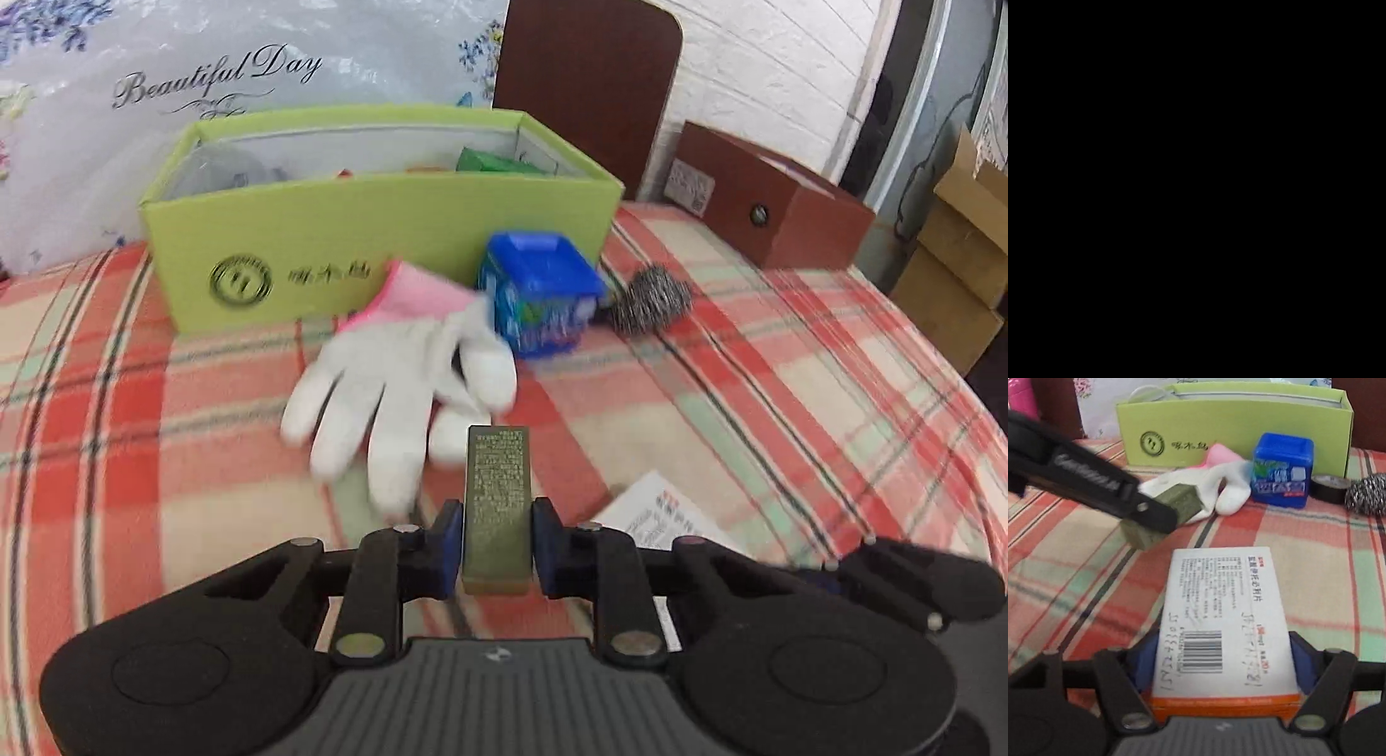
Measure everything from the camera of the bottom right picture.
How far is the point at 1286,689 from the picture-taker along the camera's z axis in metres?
0.103

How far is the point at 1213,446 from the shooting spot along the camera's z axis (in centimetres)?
30.2

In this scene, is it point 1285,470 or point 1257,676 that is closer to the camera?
point 1257,676

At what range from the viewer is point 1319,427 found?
9.93 inches

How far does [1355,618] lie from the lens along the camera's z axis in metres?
0.166

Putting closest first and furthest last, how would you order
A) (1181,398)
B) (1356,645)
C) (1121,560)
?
(1356,645) < (1121,560) < (1181,398)

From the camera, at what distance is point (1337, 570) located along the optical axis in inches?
7.87

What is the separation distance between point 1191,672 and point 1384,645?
11.8 cm

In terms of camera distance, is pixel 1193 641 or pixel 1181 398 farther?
pixel 1181 398

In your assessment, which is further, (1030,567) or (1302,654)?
(1030,567)

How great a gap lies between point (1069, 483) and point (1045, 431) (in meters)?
0.023

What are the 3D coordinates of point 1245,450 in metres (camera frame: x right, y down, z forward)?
(0.052, -0.127, 0.304)

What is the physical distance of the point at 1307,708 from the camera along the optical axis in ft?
0.197

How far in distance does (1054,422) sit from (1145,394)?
0.338 metres

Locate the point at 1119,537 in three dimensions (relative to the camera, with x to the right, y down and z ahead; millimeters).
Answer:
(-68, -26, 253)

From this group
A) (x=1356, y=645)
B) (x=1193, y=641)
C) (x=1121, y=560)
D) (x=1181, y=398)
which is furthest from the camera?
(x=1181, y=398)

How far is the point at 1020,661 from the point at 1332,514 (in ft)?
0.934

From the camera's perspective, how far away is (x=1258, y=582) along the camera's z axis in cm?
14.9

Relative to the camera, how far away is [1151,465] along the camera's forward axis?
1.199 ft

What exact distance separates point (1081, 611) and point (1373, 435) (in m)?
0.466

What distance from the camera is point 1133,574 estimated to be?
0.216m

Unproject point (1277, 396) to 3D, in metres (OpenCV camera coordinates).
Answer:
(0.114, -0.254, 0.375)

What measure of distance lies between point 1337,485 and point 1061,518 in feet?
0.957
